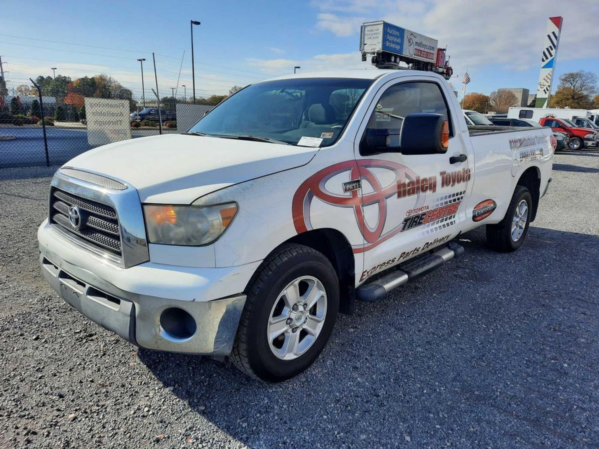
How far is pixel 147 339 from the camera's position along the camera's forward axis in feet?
7.23

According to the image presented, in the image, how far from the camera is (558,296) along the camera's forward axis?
4.18 m

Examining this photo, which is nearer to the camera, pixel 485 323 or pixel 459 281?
pixel 485 323

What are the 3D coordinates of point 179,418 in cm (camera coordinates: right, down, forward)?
(-67, 109, 237)

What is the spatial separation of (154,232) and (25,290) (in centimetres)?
243

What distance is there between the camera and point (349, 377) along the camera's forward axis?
2.78m

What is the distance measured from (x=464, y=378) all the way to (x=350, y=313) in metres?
0.87

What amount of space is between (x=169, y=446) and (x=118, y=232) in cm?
114

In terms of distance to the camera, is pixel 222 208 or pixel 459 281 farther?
pixel 459 281

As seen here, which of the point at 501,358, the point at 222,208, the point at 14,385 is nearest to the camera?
the point at 222,208

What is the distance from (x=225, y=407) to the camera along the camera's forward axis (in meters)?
2.47

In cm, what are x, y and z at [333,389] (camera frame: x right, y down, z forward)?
(21, 104, 265)

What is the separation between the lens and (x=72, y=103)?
22.2 m

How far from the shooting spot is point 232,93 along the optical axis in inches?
164

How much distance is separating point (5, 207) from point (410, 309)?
6.31 meters

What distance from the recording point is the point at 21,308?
3.49m

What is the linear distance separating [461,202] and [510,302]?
3.45 ft

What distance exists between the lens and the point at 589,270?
4918 mm

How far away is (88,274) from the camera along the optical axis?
7.75ft

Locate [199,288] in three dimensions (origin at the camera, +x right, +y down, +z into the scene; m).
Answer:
(-0.50, 0.32, 2.11)

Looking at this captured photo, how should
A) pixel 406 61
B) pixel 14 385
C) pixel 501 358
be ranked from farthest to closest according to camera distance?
pixel 406 61 → pixel 501 358 → pixel 14 385

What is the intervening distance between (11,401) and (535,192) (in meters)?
5.98
